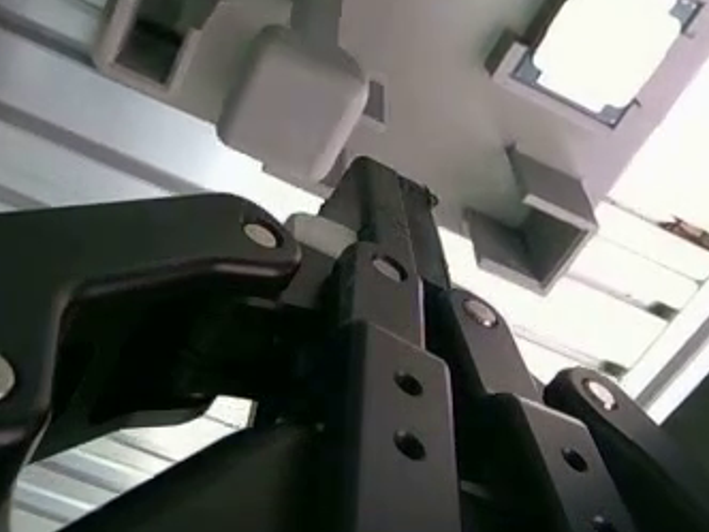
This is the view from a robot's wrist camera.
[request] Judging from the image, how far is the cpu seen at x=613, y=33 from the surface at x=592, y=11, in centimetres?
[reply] 1.2 centimetres.
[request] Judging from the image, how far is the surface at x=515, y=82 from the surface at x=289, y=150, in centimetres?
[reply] 15.2 centimetres.
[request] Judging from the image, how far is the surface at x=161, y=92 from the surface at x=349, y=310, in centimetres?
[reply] 21.5 centimetres.
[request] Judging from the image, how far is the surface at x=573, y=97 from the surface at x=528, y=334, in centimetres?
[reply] 13.1 centimetres.
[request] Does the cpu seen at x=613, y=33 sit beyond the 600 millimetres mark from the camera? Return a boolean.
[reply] False
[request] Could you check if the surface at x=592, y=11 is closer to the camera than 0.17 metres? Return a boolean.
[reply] False
